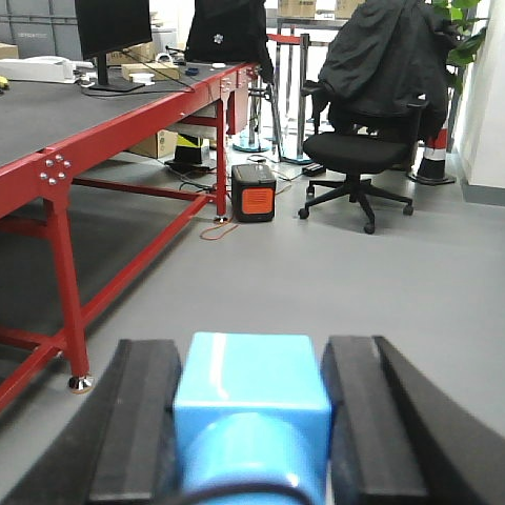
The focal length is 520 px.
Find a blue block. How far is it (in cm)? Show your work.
Position in the image: (253, 407)
Edge pixels: (173, 407), (330, 421)
Size in the image = sqrt((330 - 173)^2 + (421 - 407)^2) = 158 px
Physical size ≈ 2.6 cm
Depth = focal length * physical size / size in the image = 520 * 2.6 / 158 = 8.6 cm
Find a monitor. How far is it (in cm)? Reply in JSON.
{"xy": [113, 25], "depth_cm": 198.4}
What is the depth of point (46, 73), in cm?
217.2
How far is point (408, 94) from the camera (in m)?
2.761
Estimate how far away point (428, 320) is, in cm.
204.5
